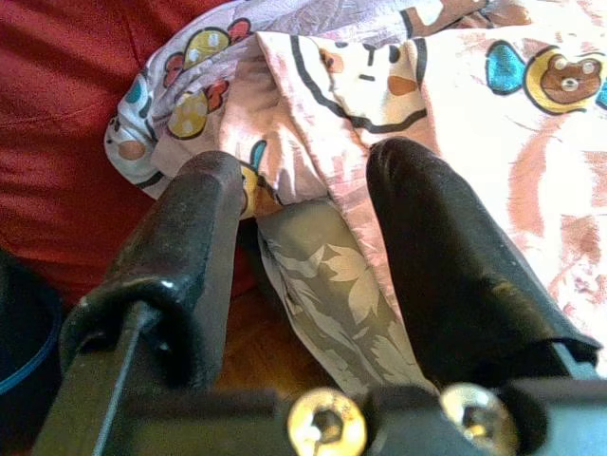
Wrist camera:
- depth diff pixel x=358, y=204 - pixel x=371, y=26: -8.9 centimeters
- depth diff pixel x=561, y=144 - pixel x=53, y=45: -6.6 centimeters
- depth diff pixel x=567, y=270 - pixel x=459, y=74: -8.0 centimeters
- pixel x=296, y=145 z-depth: 35.4 centimeters
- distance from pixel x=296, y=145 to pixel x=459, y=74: 17.0 centimeters
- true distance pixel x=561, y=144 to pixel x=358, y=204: 18.4 centimeters
